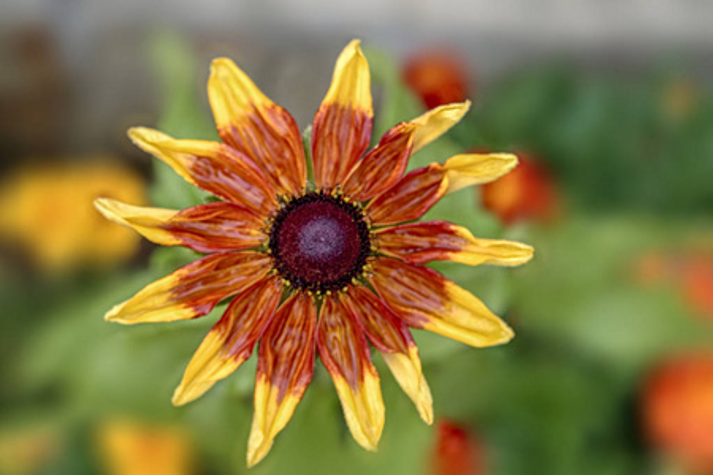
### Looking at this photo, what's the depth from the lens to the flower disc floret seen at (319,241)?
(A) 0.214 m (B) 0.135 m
(A)

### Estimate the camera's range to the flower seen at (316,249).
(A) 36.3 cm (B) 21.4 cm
(B)

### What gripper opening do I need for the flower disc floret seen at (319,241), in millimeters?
19 mm

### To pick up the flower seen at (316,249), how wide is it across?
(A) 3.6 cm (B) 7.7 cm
(B)

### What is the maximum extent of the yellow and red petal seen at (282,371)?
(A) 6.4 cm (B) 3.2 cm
(B)

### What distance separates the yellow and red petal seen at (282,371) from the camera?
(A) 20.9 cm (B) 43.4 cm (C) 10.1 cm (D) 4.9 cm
(A)

